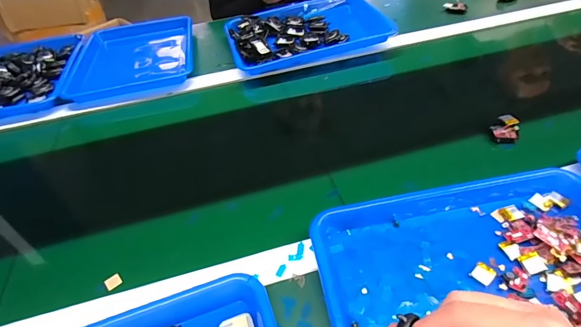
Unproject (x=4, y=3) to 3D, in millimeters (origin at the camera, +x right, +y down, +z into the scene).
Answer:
(-1207, -678, 1535)

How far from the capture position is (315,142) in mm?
1129

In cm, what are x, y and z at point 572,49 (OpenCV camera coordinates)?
(82.5, -33.4, 103.4)

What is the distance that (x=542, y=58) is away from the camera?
3.898ft

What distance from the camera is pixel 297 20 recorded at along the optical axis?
794 millimetres

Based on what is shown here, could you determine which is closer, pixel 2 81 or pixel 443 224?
pixel 443 224

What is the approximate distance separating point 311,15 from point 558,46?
2.686 feet

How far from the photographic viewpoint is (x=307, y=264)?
1.334 ft

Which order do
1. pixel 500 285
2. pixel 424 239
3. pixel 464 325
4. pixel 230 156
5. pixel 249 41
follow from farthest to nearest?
pixel 230 156
pixel 249 41
pixel 424 239
pixel 500 285
pixel 464 325

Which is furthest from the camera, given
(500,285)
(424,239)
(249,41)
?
(249,41)

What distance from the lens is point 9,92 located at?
0.706 meters

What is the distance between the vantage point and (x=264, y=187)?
1081mm

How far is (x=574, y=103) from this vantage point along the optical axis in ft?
3.680

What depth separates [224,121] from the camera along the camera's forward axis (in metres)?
1.039

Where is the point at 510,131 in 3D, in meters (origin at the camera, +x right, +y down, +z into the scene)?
(0.318, -0.046, 0.516)

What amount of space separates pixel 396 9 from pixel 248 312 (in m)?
0.807

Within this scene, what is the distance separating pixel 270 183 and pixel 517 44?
97.7cm

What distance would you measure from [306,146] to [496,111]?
2.656 feet

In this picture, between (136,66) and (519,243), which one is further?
(136,66)

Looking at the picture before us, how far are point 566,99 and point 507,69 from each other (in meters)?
0.224

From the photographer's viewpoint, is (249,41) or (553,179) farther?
(249,41)

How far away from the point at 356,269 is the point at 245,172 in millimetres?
717

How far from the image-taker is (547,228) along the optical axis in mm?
381
